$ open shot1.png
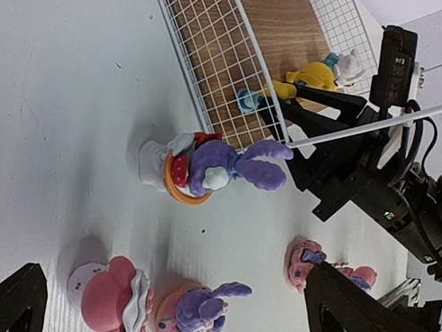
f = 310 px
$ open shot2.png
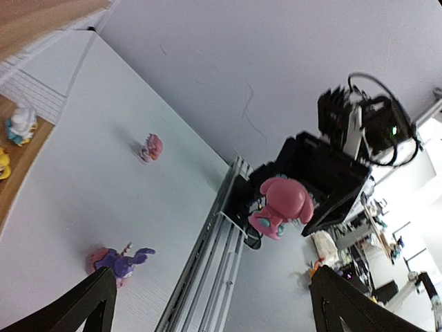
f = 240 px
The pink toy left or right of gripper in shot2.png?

right

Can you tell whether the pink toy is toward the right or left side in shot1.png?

left

